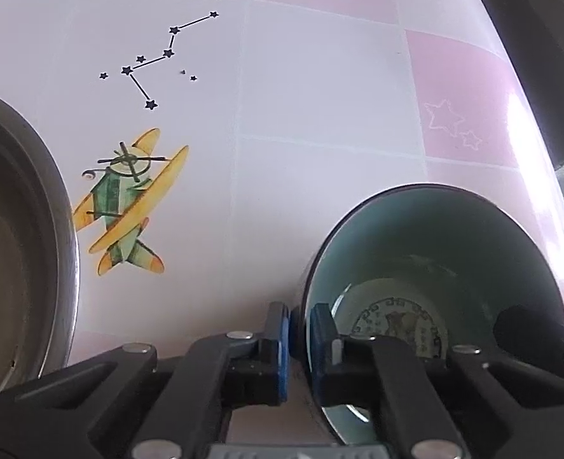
[request] How far do you reckon the printed aeroplane at column 128, row 205 is from the ceramic bowl at column 427, row 271, in cm? Round it.
[reply] The direct distance between the printed aeroplane at column 128, row 205 and the ceramic bowl at column 427, row 271 works out to 13 cm.
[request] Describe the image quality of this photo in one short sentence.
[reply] The photo is slightly soft and grainy, with a bright glare along the right side of the surface.
[request] the depth at the printed aeroplane at column 128, row 205, in cm? Round it.
[reply] The printed aeroplane at column 128, row 205 has a depth from the camera of 21 cm.
[request] Which is at less depth: the spot at pixel column 494, row 440 or the ceramic bowl at column 427, row 271?
[reply] In the depth comparison of the spot at pixel column 494, row 440 and the ceramic bowl at column 427, row 271, the closer one is the spot at pixel column 494, row 440.
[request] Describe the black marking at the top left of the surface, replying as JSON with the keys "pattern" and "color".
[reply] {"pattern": "stars, some joined by lines like a constellation", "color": "black"}
[request] Along the optical axis, what's the offset from the spot at pixel column 146, row 156 to the spot at pixel column 438, row 69, in cm? Round it.
[reply] Along the optical axis, the spot at pixel column 438, row 69 is offset behind the spot at pixel column 146, row 156 by 6 cm.
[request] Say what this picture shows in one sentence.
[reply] A dark gripper is at the rim of a green cup or bowl on a white and pink surface printed with a plane and stars, with part of a metal dish at the left edge.
